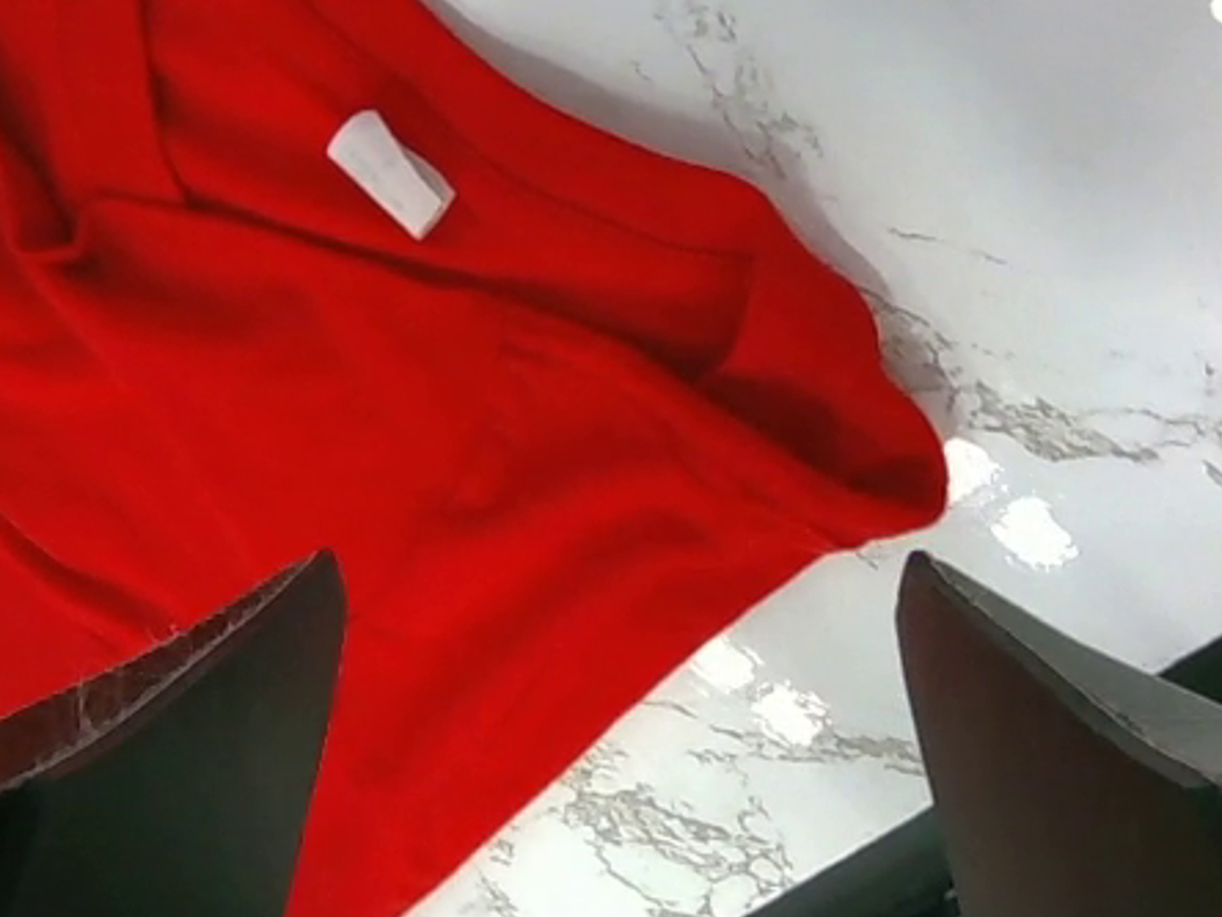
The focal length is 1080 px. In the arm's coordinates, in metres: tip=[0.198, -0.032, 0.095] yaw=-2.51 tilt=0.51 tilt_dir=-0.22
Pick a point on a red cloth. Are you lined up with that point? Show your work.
Red cloth: pixel (100, 353)
Spot straight below the gripper: (746, 378)
Gap right in the image ≈ -0.161 m
Gap up in the image ≈ -0.016 m (measured in the arm's xy plane; from this camera angle, the point appears above the landing spot)
Image right, in the arm's axes = (cos(yaw), sin(yaw)) = (cos(-2.51), sin(-2.51)) = (-0.807, -0.590)
Image up, in the arm's axes = (-sin(yaw), cos(yaw)) = (0.590, -0.807)
Move = gap right × image right + gap up × image up = -0.161 × (-0.807, -0.590) + (-0.016) × (0.590, -0.807) = (0.120, 0.108) m
New position = tip + move = (0.198, -0.032) + (0.120, 0.108) = (0.318, 0.076) m
Distance to move = √(0.120² + 0.108²) = 0.161 m
Lined up (within 0.02 m)? 0.161 ≥ 0.02, so no
